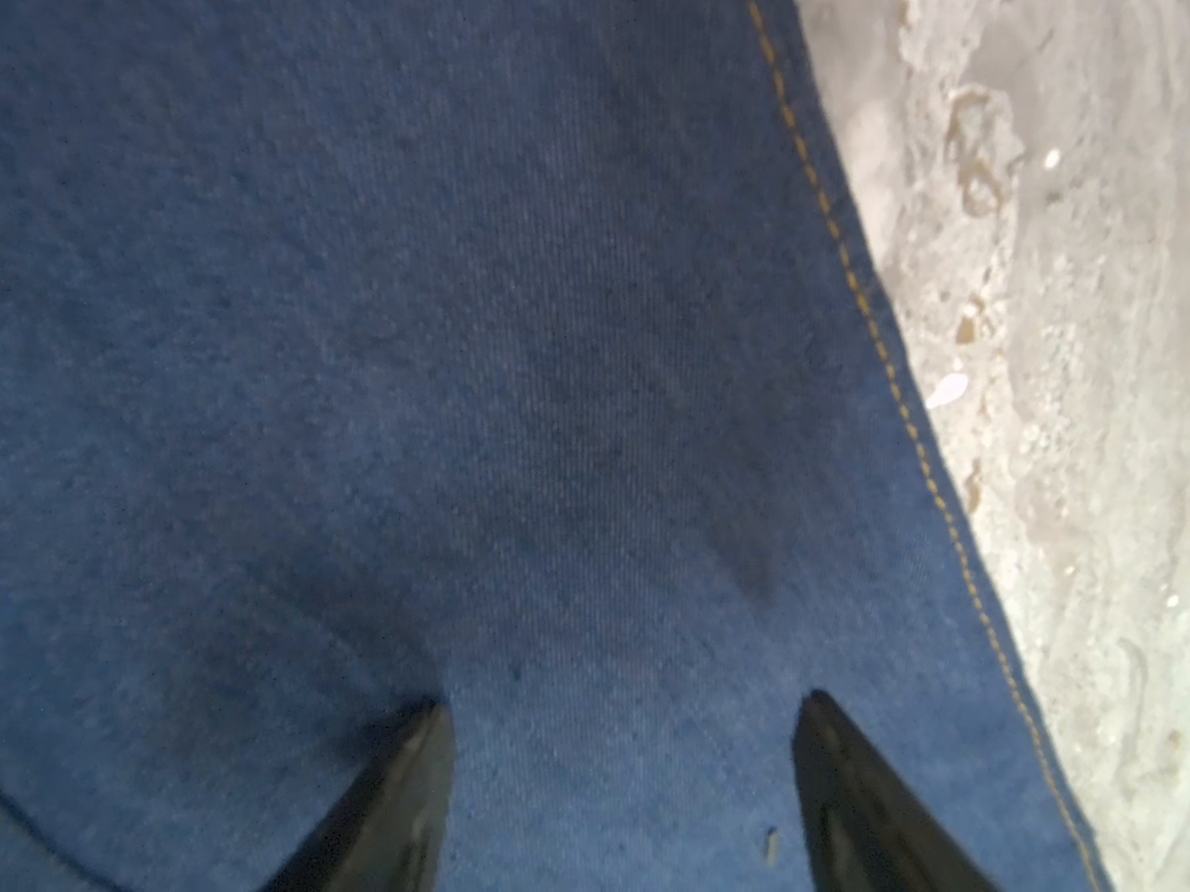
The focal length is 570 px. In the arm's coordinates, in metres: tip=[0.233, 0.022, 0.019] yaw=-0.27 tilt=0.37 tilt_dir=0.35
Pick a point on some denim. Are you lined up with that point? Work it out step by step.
Denim: pixel (371, 368)
Where the gripper would land: (596, 683)
Error right in the image ≈ -0.032 m
Error up in the image ≈ 0.056 m
Image right, in the arm's axes = (cos(yaw), sin(yaw)) = (cos(-0.27), sin(-0.27)) = (0.964, -0.267)
Image up, in the arm's axes = (-sin(yaw), cos(yaw)) = (0.267, 0.964)
Move = error right × image right + error up × image up = -0.032 × (0.964, -0.267) + 0.056 × (0.267, 0.964) = (-0.016, 0.063) m
Target = tip + move = (0.233, 0.022) + (-0.016, 0.063) = (0.217, 0.085) m
Length of the move = √((-0.016)² + 0.063²) = 0.065 m
Lined up (within 0.02 m)? 0.065 ≥ 0.02, so no
